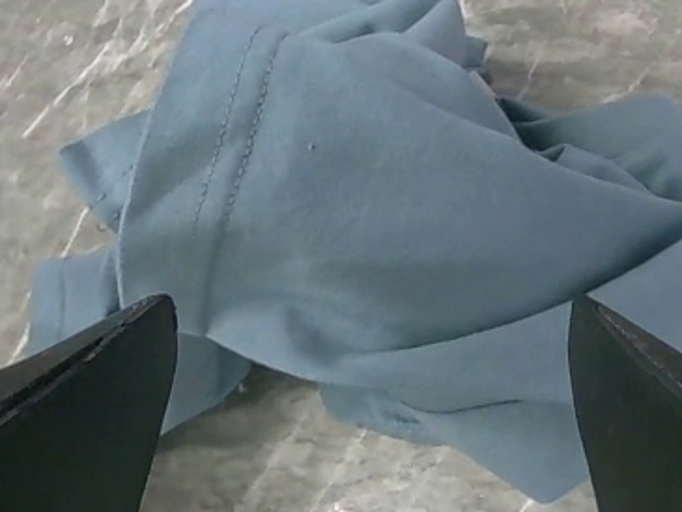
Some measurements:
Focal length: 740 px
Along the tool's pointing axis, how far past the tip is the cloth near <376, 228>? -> Looking down the gripper's axis, the fingertips are behind the cloth near <376, 228> by 30 millimetres.
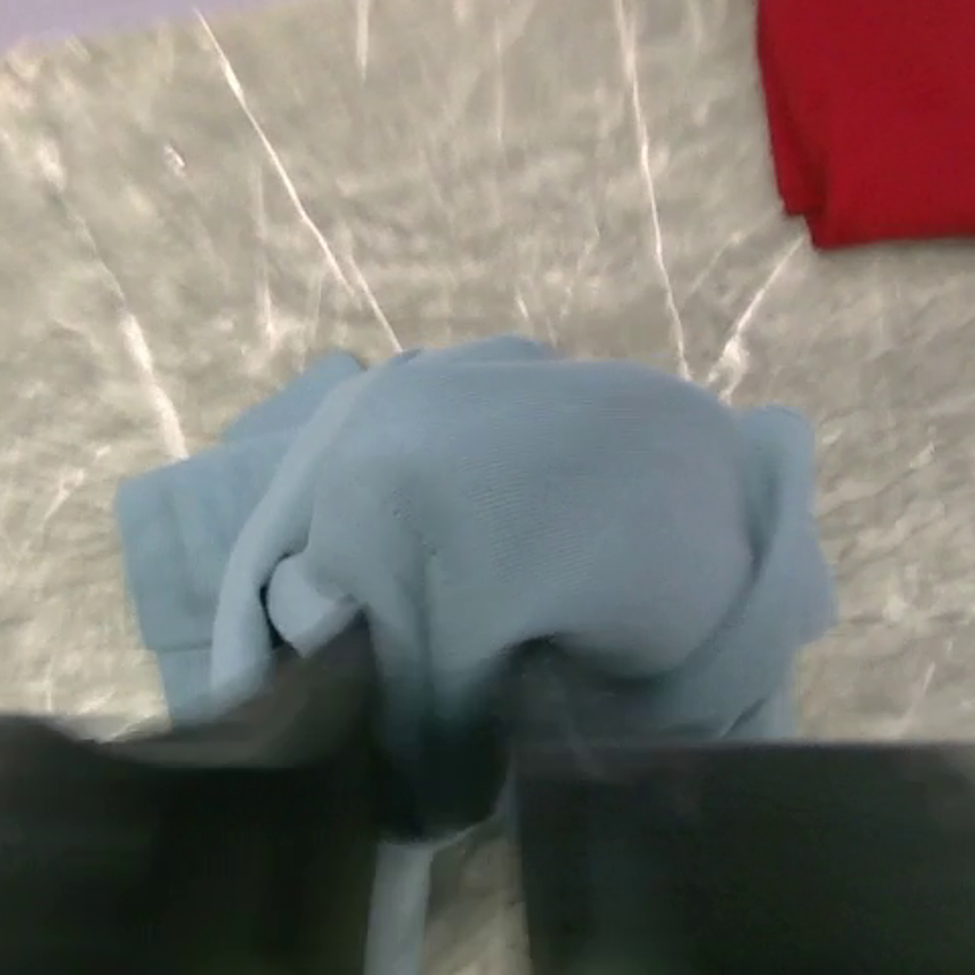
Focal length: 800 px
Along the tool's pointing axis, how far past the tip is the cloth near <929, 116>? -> Looking down the gripper's axis, the fingertips are behind the cloth near <929, 116> by 334 millimetres.
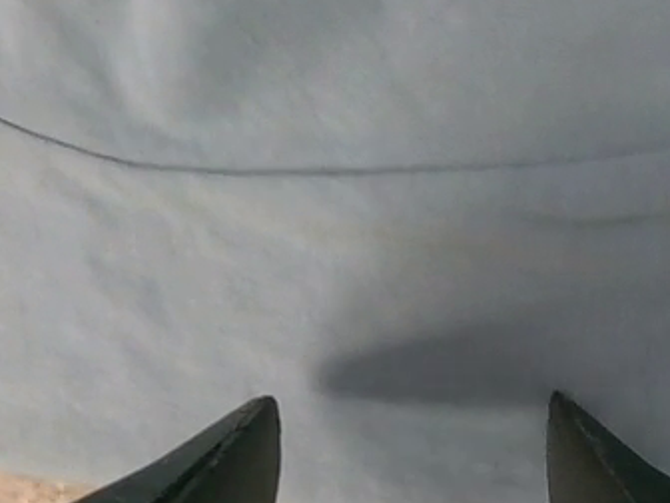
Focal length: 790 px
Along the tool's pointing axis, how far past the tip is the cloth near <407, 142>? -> Looking down the gripper's axis, the fingertips are behind the cloth near <407, 142> by 29 millimetres.
